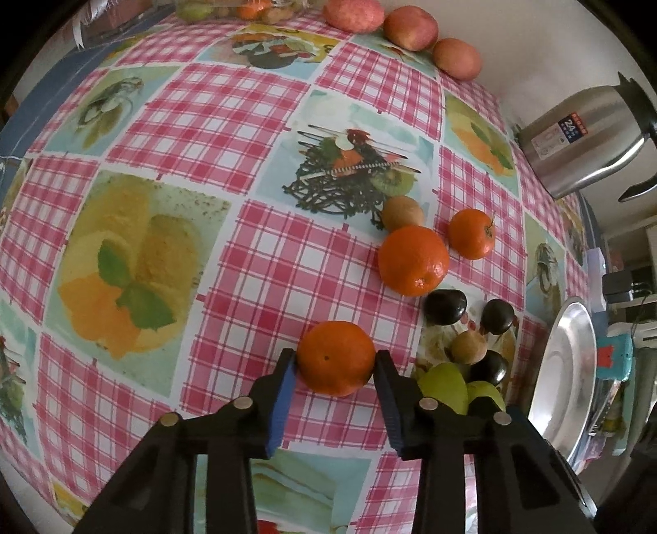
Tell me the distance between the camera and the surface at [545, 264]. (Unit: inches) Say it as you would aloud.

Eight inches.

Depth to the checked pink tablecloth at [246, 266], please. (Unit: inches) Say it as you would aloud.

Five inches.

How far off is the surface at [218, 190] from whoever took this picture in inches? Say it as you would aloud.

Five inches.

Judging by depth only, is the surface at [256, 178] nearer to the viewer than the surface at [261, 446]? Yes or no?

No.

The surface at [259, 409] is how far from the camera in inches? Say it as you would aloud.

Three inches.

